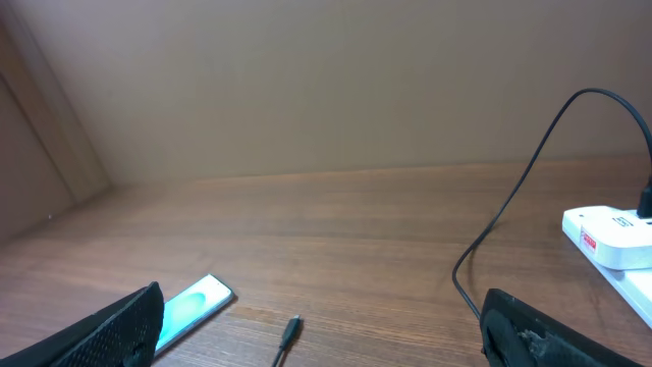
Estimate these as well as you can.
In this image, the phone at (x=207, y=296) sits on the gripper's left.
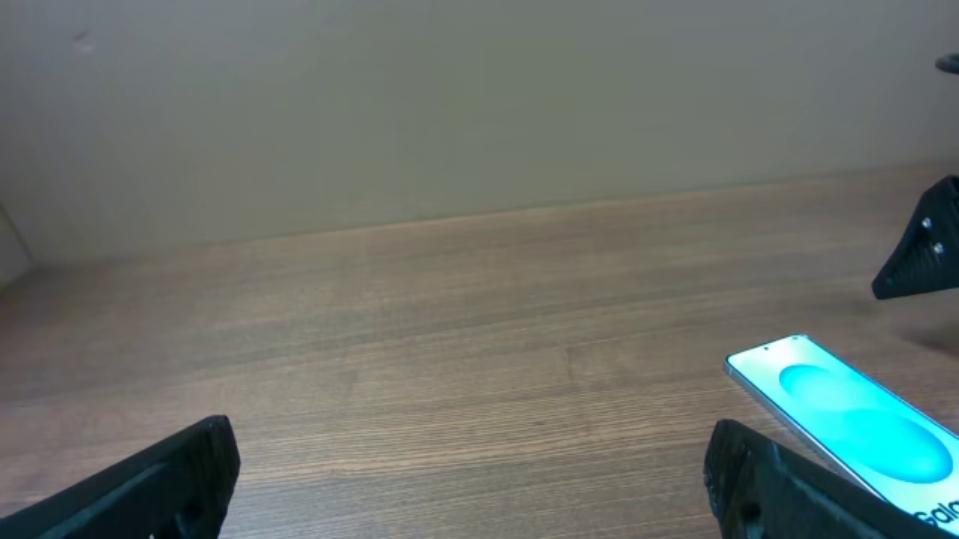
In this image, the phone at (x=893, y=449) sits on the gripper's right.
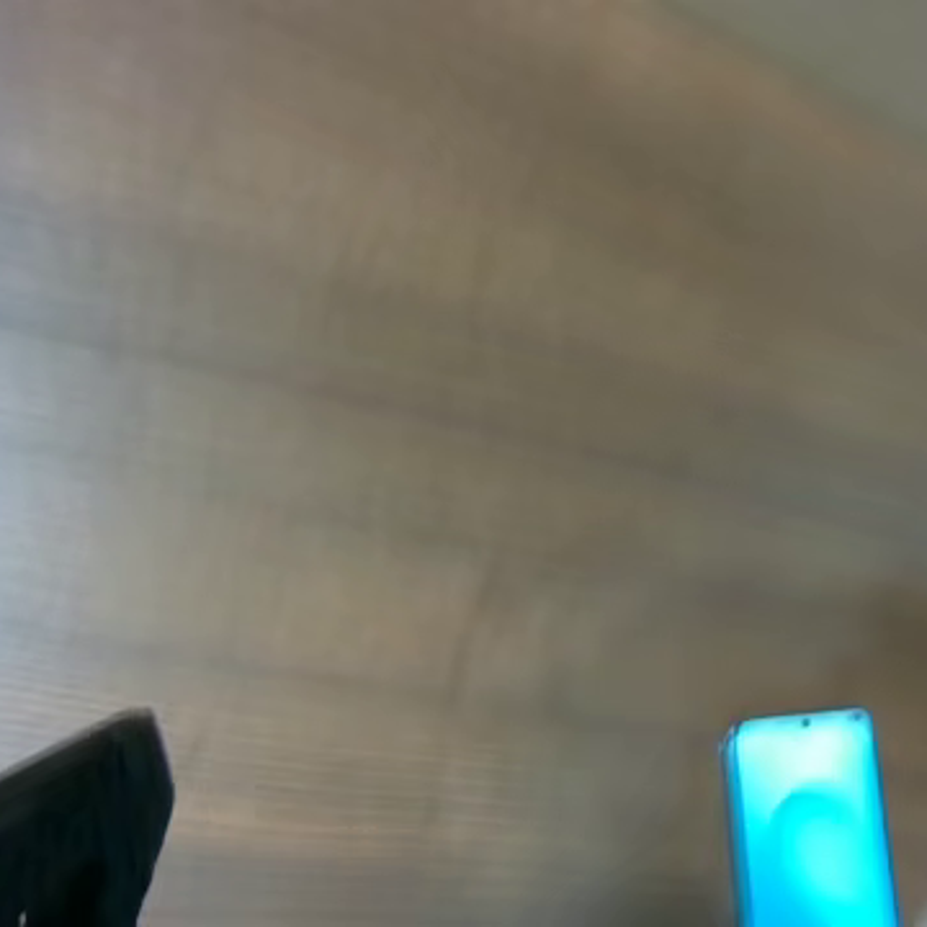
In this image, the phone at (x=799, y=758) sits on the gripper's right.
